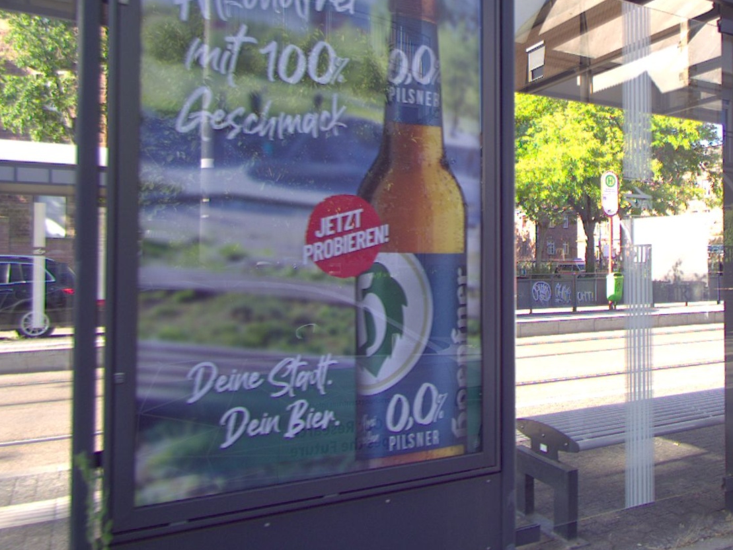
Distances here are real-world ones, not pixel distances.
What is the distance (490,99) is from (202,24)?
100 centimetres

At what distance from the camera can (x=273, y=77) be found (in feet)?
6.95

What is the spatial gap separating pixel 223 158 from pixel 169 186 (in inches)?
7.1

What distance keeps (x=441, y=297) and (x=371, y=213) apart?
1.26ft

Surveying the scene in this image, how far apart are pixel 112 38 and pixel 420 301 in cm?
121

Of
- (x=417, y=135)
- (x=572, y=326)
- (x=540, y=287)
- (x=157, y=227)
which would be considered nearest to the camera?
(x=157, y=227)

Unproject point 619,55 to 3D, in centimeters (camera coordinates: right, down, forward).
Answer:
(109, -91, 265)

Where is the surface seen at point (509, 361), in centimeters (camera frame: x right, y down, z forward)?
(209, 122, 932)

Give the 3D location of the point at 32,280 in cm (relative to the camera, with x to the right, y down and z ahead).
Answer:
(-565, 8, 1219)

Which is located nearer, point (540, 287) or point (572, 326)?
point (572, 326)

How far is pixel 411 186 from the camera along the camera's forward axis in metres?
2.30

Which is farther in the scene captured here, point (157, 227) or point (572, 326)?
point (572, 326)

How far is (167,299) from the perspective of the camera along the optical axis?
201 centimetres

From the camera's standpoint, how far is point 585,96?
473 centimetres

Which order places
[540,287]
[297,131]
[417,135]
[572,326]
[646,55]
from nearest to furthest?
1. [297,131]
2. [417,135]
3. [646,55]
4. [572,326]
5. [540,287]

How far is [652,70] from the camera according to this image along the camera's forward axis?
2516mm

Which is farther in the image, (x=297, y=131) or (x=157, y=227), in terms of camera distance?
(x=297, y=131)

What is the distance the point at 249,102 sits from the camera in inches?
82.3

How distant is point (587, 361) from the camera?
915 cm

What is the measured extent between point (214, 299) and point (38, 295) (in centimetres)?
1142

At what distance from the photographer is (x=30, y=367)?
1012 cm

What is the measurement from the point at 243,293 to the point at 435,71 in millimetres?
1002

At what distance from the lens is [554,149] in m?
28.1
